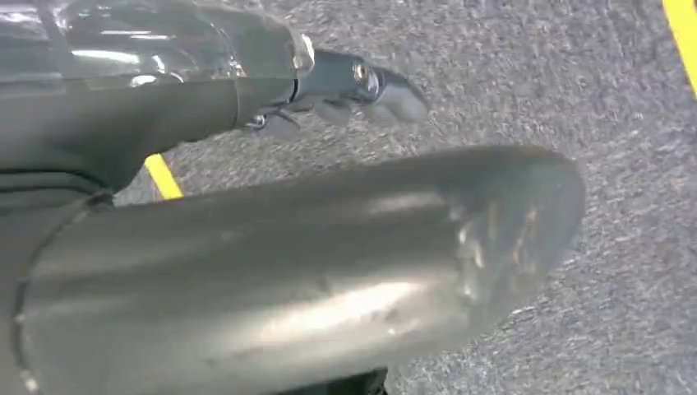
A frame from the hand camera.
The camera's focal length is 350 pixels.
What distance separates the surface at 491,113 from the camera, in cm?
56 cm.
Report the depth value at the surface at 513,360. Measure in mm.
648 mm.
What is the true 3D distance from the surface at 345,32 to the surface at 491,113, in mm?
262 mm.
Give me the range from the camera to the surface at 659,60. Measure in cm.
53 cm.
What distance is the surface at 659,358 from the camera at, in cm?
63 cm.
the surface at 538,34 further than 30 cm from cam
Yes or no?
Yes.
